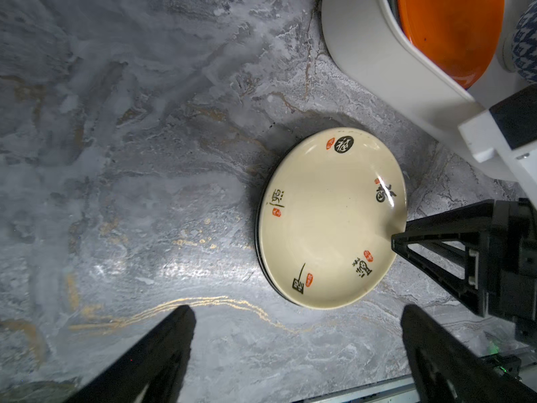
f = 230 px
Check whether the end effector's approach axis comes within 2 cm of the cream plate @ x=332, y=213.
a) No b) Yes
a
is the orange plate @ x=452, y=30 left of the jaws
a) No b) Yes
a
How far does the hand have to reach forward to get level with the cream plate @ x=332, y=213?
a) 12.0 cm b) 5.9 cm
a
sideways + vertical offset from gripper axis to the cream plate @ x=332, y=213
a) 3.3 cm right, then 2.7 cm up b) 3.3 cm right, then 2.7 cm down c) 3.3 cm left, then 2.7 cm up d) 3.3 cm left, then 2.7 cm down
b
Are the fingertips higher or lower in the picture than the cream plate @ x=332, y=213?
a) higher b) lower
b
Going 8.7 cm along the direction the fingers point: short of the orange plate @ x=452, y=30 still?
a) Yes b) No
a
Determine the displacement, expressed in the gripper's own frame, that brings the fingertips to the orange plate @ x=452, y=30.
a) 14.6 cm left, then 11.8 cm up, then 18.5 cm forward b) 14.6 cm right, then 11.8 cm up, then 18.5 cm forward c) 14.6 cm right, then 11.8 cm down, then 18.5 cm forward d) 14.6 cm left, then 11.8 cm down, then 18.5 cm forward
b
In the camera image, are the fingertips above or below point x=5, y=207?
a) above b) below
b
